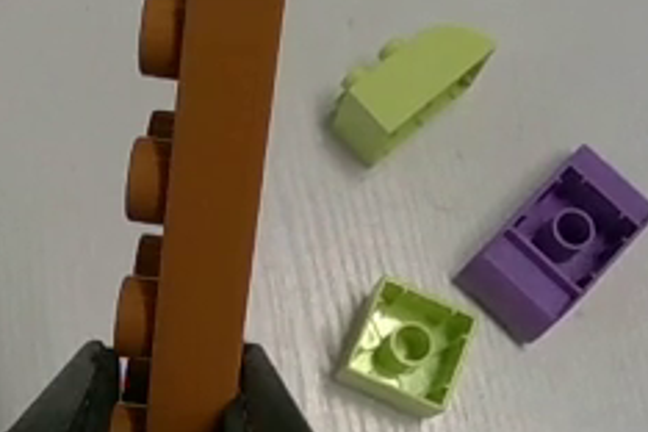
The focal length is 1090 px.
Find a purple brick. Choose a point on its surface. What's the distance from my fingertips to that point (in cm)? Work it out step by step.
Where the fingertips would meet: at (173, 370), depth ~ 14.9 cm
Purple brick: at (585, 217), depth ~ 33.6 cm
Forward = object depth - fingertip depth = 33.6 - 14.9 = 18.7 cm
Right of the fingertips ~ 12.0 cm
Down from the fingertips ~ -2.6 cm
Straight-line distance = sqrt(forward**2 + right**2 + down**2) = sqrt(18.7**2 + 12.0**2 + (-2.6)**2) = 22.4 cm
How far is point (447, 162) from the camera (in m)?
0.363
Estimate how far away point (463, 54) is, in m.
0.339
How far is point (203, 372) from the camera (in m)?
0.124
